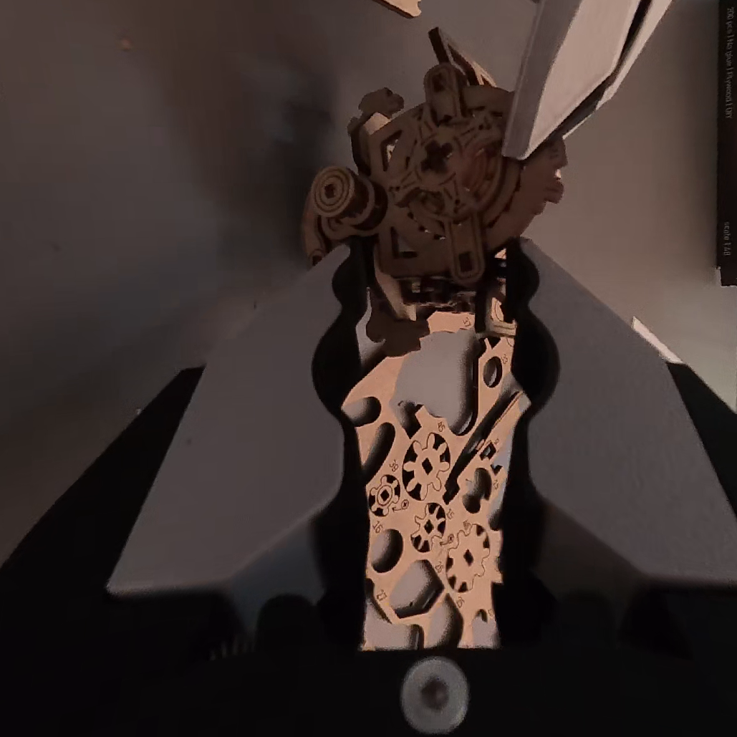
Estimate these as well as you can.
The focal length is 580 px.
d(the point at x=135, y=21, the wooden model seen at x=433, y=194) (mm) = 81
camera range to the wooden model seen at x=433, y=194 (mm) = 126
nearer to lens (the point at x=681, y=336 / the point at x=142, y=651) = point at x=142, y=651
